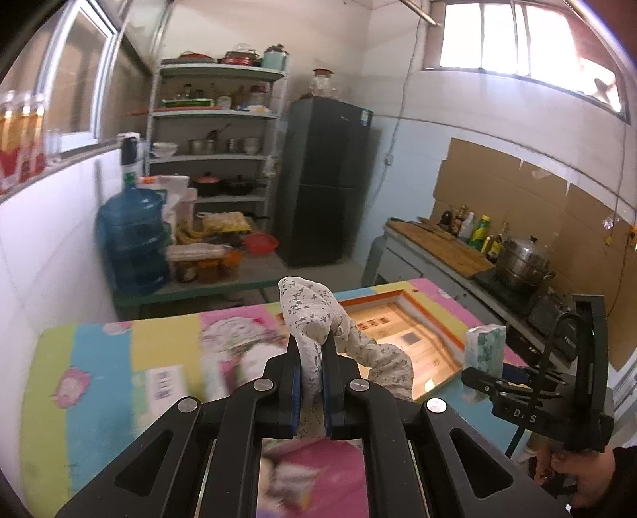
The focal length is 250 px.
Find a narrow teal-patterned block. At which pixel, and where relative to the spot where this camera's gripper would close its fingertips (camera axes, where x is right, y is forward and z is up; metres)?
[487, 351], offset (0.170, 0.059, -0.042)

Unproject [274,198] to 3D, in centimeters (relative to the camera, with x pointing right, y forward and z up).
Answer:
(-38.2, 226.7, 71.6)

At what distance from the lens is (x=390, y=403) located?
6.8cm

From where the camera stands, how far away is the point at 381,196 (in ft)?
6.787

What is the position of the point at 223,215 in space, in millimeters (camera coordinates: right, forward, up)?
(-559, 1422, 356)

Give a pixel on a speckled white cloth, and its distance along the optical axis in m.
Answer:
(315, 315), 0.123 m

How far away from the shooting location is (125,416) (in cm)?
20.4

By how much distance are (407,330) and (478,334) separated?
25.9cm

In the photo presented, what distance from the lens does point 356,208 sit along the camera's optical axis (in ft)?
7.550

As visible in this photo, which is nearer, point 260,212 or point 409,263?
point 409,263

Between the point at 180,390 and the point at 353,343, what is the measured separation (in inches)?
7.65

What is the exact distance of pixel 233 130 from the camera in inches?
70.64

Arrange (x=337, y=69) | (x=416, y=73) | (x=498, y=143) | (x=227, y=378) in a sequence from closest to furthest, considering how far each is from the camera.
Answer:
(x=227, y=378) → (x=498, y=143) → (x=416, y=73) → (x=337, y=69)

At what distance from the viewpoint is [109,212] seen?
0.620 m

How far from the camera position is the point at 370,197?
2183 mm

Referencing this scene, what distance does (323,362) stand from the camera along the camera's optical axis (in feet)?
0.326

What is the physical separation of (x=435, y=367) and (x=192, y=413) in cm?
41.9

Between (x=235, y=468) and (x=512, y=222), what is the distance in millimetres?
1599

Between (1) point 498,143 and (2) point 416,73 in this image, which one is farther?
(2) point 416,73
